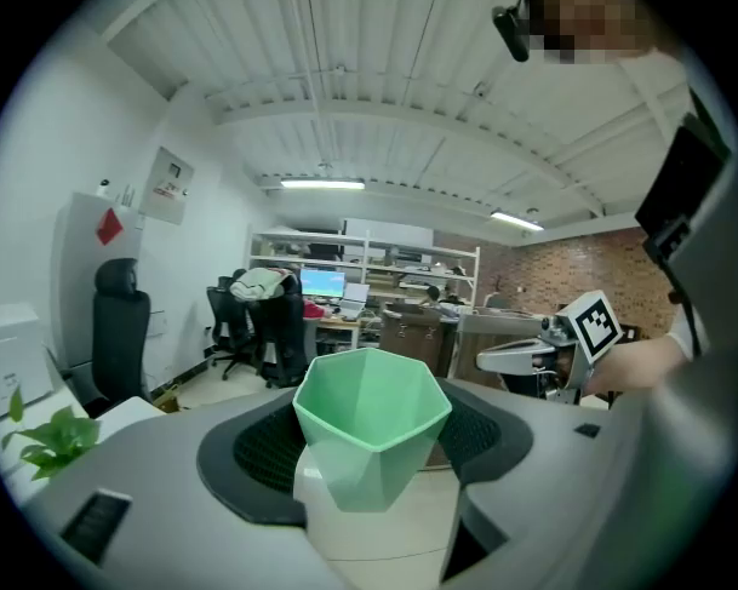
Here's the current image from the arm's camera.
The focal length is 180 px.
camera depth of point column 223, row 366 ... 1.83 m.
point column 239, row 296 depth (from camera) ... 0.99 m.
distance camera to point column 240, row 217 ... 2.38 m.
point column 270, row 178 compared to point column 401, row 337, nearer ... Point column 401, row 337.
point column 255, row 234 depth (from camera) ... 2.75 m.
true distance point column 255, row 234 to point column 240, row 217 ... 0.41 m.
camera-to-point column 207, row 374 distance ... 1.57 m.
